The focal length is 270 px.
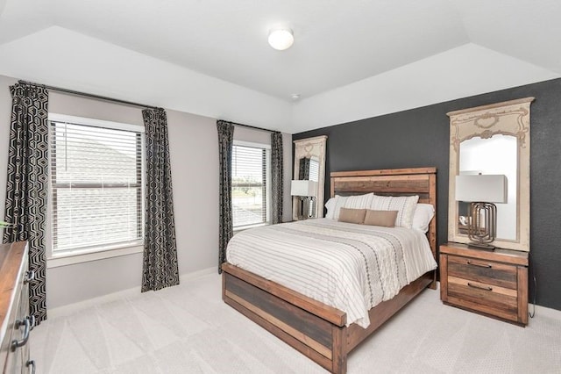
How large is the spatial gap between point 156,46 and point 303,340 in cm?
316

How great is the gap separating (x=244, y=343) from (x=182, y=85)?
119 inches

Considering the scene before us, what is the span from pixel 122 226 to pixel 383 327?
314 centimetres

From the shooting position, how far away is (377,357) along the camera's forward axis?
6.73 ft

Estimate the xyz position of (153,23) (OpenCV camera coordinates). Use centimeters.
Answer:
(-115, -148, 241)

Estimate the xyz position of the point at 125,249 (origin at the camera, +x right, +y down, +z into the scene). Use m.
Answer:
(-1.89, 0.76, 3.24)

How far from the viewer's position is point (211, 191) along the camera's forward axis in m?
4.08

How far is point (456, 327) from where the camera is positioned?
97.6 inches

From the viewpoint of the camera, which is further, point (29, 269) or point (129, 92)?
point (129, 92)

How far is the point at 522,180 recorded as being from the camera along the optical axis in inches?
109

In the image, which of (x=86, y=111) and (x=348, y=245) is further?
(x=86, y=111)

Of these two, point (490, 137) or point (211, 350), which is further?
point (490, 137)

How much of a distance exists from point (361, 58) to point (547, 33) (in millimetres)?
1555

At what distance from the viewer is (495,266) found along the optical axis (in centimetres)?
259

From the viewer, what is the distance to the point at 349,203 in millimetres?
3961

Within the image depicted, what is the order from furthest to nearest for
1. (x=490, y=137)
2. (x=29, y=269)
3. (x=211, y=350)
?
(x=490, y=137) → (x=29, y=269) → (x=211, y=350)

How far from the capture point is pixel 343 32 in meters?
2.58

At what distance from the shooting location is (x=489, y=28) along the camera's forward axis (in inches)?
87.5

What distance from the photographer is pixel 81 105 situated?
2.92 metres

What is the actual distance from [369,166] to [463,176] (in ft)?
4.68

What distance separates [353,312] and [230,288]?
151 centimetres

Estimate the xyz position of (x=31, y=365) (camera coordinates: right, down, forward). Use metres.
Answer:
(-1.51, 1.08, 1.61)

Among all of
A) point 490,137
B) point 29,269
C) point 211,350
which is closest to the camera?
point 211,350
